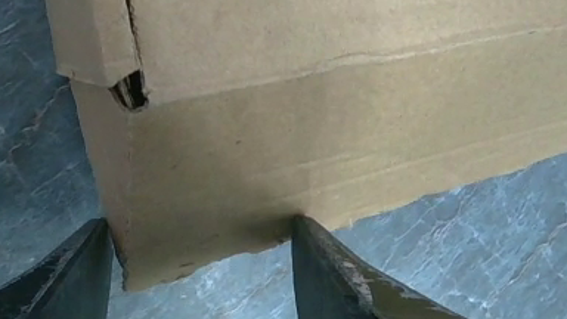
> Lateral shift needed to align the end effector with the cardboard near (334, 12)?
3 centimeters to the right
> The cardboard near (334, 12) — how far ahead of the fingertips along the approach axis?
1 centimeter
